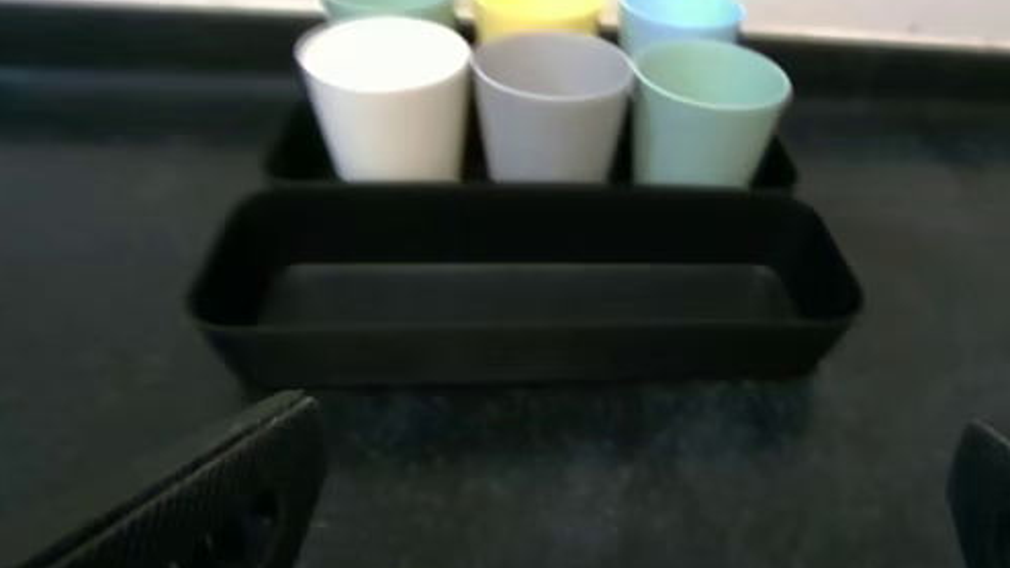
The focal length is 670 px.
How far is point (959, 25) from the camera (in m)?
0.499
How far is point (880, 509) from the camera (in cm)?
24.7
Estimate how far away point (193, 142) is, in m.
0.397
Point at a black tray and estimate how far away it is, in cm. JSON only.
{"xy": [375, 285], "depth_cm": 31.1}
